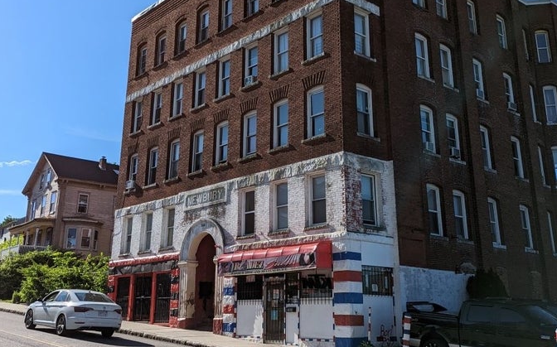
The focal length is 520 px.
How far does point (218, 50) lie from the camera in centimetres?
2432

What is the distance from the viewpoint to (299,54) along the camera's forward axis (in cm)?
2007

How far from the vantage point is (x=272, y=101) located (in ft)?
68.0

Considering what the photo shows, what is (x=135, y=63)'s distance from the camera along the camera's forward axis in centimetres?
3015

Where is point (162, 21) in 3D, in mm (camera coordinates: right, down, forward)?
(-6480, -8485, 28797)

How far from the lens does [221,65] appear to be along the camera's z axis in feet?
79.1

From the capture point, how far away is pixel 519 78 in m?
26.7

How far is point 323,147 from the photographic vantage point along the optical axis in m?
18.1

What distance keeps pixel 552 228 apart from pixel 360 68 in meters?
14.6

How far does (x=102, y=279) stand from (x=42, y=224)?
20.2 metres

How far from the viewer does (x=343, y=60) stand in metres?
18.4

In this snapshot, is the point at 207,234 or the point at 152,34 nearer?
the point at 207,234

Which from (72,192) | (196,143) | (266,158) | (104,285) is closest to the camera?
(266,158)

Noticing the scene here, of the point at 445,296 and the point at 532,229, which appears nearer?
the point at 445,296

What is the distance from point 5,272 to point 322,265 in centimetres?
3064

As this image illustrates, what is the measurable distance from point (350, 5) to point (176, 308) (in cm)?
1439

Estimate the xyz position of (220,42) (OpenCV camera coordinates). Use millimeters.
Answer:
(-2748, -6156, 24353)

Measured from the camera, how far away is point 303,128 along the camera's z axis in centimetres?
1909

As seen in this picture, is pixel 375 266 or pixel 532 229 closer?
pixel 375 266

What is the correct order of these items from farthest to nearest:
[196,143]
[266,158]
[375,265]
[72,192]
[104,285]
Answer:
[72,192] → [104,285] → [196,143] → [266,158] → [375,265]

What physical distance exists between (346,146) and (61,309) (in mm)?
10689

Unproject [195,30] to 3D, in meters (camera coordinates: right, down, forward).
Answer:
(-4.20, -7.23, 26.11)

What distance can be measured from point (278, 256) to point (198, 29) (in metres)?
13.9
